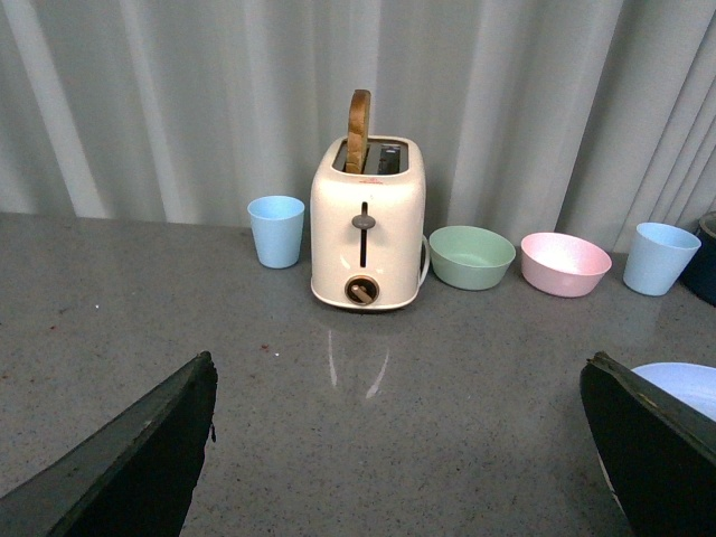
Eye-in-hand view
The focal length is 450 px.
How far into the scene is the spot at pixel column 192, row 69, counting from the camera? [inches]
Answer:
Approximately 25.3 in
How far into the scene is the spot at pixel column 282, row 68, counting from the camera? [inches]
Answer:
Approximately 24.4 in
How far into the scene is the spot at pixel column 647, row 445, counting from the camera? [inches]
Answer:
Approximately 3.1 in
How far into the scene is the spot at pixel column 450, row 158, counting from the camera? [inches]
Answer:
Approximately 26.6 in
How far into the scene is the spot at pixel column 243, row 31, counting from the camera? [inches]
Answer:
Approximately 22.9 in
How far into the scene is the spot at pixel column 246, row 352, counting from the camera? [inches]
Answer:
Approximately 19.4 in
